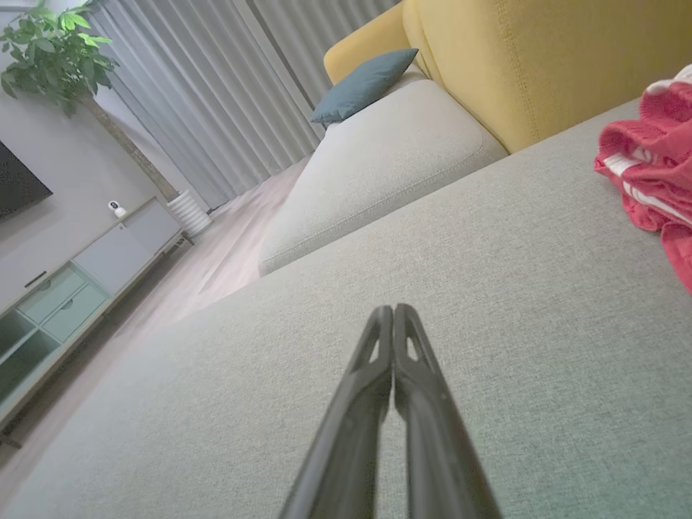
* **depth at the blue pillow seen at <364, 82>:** 167.7 centimetres
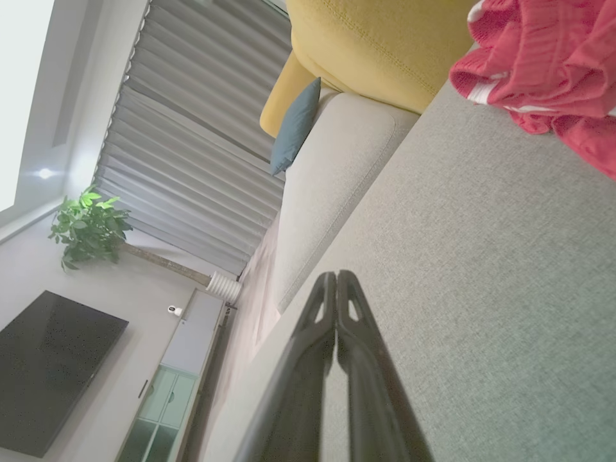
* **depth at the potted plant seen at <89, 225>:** 331.1 centimetres
